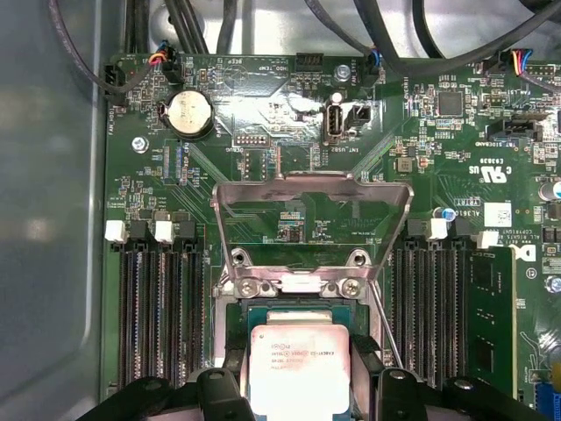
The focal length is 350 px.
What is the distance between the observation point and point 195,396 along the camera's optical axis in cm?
10.3

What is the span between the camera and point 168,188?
0.532 feet

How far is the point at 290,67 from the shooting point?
0.542 ft

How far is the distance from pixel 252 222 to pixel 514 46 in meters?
0.164

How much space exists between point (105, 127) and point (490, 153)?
0.603 ft

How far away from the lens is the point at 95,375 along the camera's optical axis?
15.7 cm

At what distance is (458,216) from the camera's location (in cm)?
16.3

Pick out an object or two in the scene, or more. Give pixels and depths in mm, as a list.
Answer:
- cpu (298, 379): 149 mm

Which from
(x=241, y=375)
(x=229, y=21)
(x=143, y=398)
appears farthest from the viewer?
(x=229, y=21)

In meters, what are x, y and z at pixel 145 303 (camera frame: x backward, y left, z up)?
(-0.158, 0.061, -0.040)

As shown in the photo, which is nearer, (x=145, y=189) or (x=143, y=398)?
(x=143, y=398)

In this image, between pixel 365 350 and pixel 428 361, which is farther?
pixel 428 361

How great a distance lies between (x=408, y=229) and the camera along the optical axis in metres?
0.145

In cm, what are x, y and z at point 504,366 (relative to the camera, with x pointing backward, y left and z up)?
(-13.2, -8.7, -5.8)

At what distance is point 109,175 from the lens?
16.2cm

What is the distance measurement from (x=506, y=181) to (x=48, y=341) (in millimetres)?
207

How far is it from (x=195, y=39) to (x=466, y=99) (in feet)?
0.453

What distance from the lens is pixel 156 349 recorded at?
6.21 inches
